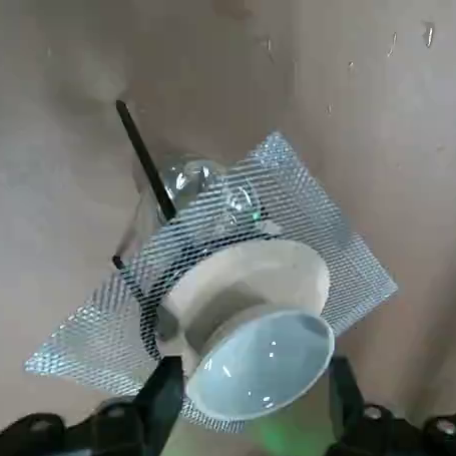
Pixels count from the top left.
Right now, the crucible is 14 millimeters from the gripper tips.
